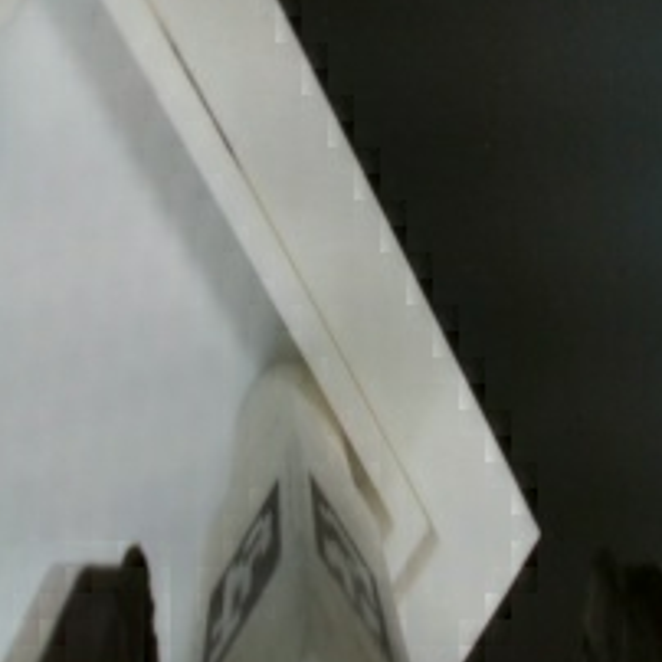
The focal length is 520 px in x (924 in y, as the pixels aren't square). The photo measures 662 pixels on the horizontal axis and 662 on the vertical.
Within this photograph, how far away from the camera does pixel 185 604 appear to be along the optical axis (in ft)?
0.51

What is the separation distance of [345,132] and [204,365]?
0.05 metres

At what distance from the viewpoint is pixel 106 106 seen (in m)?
0.14

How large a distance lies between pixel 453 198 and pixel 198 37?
7.6 centimetres

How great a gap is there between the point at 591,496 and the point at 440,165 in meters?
0.08

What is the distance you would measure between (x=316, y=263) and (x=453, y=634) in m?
0.07

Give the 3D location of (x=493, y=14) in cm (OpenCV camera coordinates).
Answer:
(4.5, -5.0, 14.5)

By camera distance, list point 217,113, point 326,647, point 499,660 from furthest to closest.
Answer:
point 499,660, point 217,113, point 326,647

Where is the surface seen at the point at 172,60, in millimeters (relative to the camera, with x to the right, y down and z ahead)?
(-34, -32, 110)

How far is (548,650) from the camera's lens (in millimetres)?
174

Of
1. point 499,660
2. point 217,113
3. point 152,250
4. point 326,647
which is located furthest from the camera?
point 499,660

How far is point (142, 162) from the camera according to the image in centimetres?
13.8

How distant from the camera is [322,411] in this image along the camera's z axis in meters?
0.13

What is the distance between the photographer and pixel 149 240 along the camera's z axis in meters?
0.14

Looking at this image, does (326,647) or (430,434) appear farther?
(430,434)

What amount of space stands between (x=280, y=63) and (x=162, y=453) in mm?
74

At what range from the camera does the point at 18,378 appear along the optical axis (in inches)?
5.57

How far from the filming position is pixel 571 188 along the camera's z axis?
154 mm

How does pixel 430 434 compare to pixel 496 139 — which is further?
pixel 496 139

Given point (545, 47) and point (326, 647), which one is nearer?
point (326, 647)

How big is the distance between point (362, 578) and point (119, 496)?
0.09 metres

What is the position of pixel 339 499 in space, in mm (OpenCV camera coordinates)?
(2, 17, 95)

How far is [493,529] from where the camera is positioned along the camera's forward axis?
0.441 feet
